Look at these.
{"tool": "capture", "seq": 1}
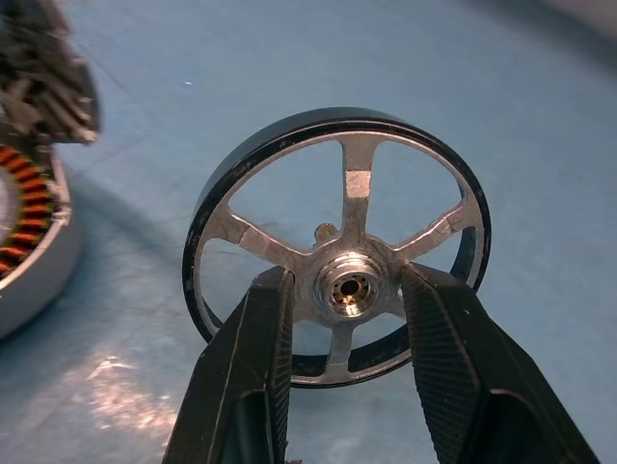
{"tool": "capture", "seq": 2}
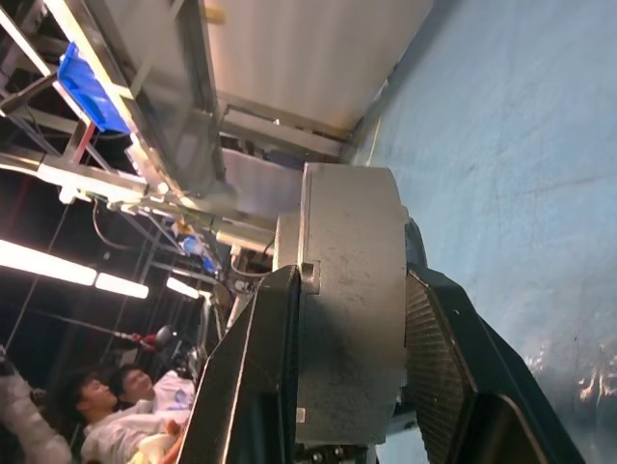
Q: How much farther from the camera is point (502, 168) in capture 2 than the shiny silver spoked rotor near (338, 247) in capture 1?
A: 0.246 m
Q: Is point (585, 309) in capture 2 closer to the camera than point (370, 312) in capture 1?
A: nope
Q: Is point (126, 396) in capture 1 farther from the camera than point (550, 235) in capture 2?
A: nope
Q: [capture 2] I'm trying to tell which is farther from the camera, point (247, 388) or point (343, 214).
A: point (343, 214)
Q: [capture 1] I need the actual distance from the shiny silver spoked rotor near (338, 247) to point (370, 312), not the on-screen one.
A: 0.021 m
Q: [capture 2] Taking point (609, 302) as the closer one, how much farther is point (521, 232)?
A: 0.088 m
